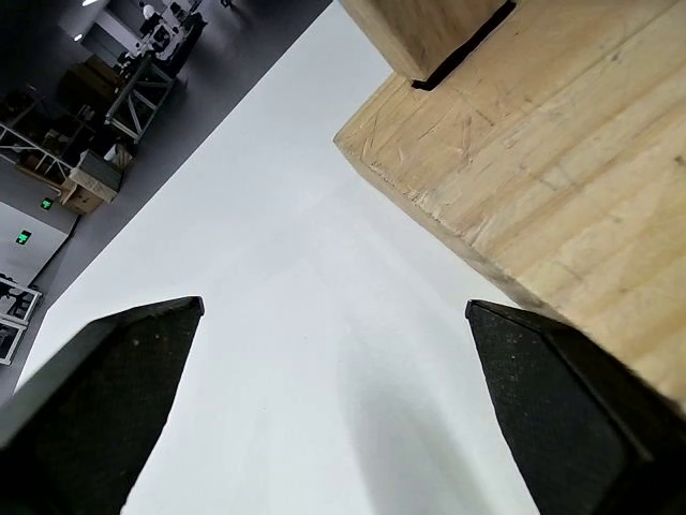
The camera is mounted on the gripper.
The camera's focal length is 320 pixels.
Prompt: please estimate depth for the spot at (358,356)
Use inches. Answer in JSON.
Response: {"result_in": 6.0}

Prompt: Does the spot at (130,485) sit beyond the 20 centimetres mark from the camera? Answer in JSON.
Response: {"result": false}

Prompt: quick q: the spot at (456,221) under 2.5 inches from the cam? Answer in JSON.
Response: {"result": false}

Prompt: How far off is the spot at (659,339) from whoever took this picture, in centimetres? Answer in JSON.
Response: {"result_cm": 6.5}

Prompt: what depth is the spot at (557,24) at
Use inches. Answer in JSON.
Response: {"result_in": 4.4}

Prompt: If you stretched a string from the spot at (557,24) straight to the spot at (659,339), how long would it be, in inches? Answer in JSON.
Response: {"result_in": 4.4}

